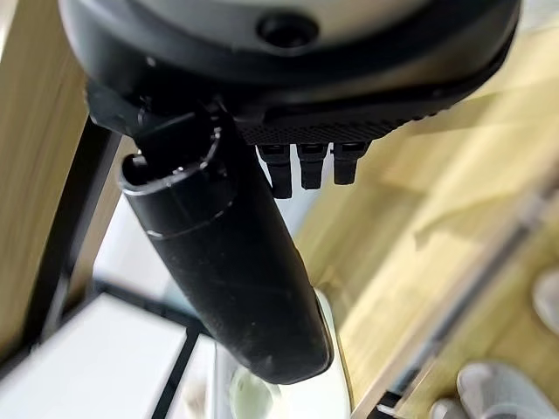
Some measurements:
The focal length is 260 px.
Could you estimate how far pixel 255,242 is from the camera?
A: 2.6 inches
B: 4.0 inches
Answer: A
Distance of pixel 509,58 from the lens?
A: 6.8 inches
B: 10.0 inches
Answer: B
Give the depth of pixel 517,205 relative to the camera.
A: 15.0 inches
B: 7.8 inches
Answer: B
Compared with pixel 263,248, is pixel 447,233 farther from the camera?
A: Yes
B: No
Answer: A
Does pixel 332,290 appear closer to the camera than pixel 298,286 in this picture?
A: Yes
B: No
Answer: B
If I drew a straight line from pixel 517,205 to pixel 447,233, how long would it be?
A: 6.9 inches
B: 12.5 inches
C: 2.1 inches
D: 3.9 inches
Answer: C
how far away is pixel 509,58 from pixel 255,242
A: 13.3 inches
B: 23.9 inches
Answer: A
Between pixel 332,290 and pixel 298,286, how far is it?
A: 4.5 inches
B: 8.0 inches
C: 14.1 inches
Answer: C
